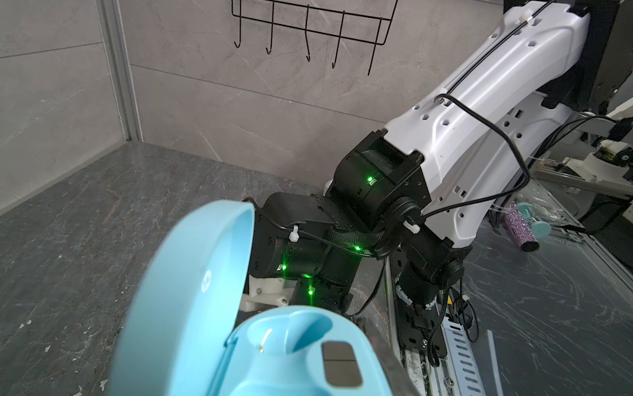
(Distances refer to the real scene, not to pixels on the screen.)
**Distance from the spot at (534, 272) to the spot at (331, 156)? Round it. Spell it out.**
Fifty-two centimetres

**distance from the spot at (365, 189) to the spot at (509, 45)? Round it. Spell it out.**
Eighteen centimetres

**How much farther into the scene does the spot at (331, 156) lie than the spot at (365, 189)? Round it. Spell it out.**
Forty-eight centimetres

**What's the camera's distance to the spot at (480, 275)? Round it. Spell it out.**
Fifty-seven centimetres

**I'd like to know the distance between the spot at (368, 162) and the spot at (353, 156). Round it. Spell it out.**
Two centimetres

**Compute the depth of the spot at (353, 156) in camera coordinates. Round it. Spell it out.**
Twenty-seven centimetres

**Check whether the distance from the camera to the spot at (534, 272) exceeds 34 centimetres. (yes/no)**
Yes

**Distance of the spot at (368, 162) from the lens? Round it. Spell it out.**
Twenty-six centimetres

